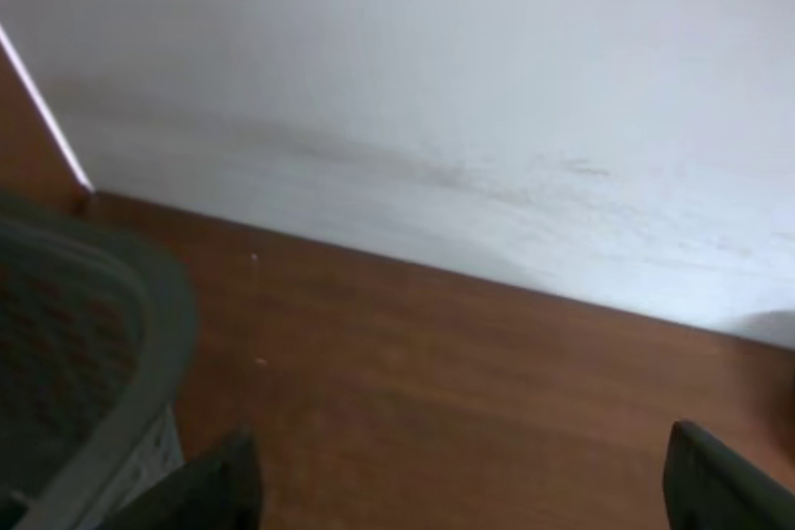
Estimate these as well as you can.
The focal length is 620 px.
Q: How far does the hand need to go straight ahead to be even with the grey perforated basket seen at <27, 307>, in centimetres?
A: 21.7 cm.
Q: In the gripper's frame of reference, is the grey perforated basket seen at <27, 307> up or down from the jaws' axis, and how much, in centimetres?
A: 11.0 cm down.
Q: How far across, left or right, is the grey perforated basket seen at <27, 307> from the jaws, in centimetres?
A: 24.3 cm to the left.
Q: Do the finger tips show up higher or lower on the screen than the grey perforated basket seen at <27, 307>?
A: Lower.
